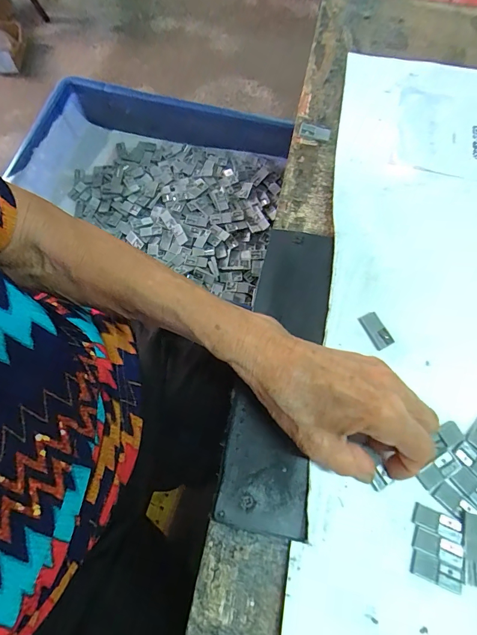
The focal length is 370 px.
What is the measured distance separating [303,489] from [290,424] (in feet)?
0.169

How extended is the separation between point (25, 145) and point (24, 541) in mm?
491

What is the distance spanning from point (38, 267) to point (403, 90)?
1.200 ft

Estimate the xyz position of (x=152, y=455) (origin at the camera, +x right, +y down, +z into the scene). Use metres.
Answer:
(-0.077, 0.124, 0.332)

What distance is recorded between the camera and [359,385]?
0.639ft

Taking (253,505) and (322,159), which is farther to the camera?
(322,159)

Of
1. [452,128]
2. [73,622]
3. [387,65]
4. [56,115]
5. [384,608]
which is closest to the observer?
[384,608]

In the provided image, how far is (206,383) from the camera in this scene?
1.074 feet

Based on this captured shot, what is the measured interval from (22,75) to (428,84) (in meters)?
1.759

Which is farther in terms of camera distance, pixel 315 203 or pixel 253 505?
pixel 315 203

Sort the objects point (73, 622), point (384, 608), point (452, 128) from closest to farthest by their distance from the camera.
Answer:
1. point (384, 608)
2. point (73, 622)
3. point (452, 128)

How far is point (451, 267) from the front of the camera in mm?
298

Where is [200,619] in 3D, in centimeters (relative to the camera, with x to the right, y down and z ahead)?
(-2.2, 17.6, 21.6)

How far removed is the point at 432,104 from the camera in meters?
0.351

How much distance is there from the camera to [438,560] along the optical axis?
22.3cm

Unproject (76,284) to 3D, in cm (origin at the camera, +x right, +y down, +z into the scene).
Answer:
(-11.6, -2.3, 26.5)

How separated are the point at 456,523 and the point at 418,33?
1.556 feet

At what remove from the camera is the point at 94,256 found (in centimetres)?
24.8

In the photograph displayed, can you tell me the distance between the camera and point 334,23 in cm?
39.1

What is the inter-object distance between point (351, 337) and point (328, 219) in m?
0.104

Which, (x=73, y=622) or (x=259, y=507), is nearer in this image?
(x=259, y=507)

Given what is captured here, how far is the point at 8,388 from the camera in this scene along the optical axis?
0.717ft

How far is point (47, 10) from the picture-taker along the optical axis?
188.2cm
